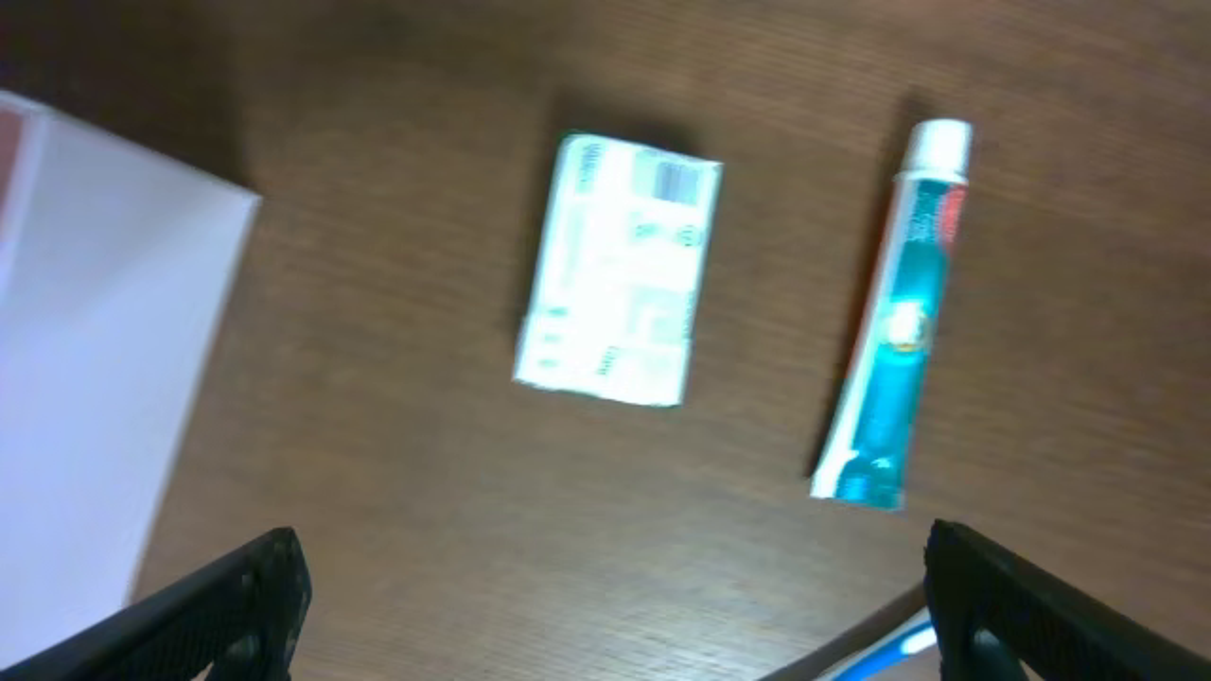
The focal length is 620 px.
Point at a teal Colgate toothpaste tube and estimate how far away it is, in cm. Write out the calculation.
Pixel: (859, 471)
Edge pixels: (854, 502), (932, 122)
Apparent size = √((932 − 854)² + (502 − 122)²) = 388 px
Actual size ≈ 14.6 cm
Distance = focal length × actual size ÷ apparent size = 620 × 14.6 ÷ 388 = 23.3 cm
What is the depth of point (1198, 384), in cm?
25.4
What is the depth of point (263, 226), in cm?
23.1
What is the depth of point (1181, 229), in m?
0.253
